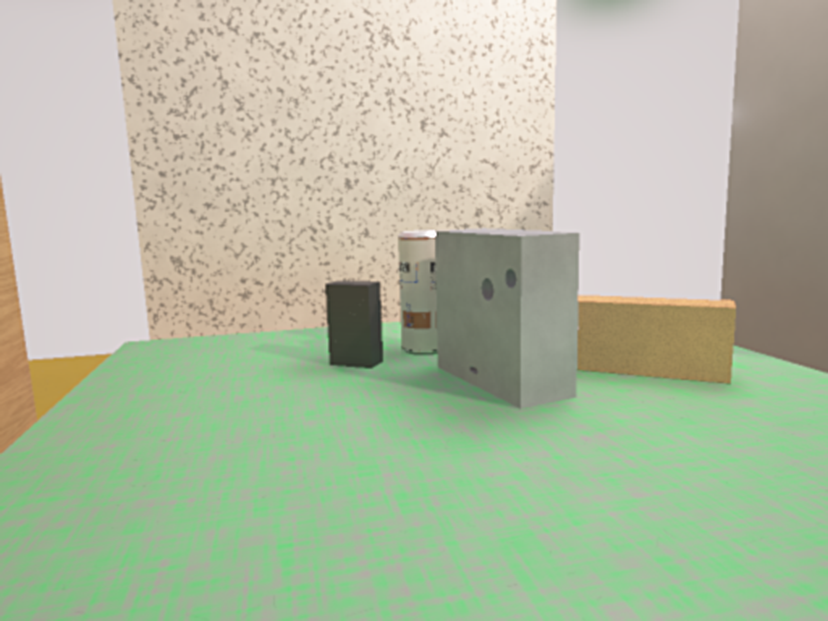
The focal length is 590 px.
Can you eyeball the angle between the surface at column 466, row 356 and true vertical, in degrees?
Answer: 0 deg
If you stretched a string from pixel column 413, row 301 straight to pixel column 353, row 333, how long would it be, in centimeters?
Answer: 8 centimetres
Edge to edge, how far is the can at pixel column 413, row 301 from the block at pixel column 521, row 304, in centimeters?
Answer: 4 centimetres
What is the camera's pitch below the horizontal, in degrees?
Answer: 10 deg
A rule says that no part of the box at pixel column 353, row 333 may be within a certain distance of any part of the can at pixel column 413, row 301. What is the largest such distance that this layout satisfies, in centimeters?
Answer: 4 centimetres
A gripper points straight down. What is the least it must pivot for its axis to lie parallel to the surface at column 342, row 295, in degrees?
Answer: 0 deg
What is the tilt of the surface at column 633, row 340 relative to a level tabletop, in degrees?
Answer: 90 deg
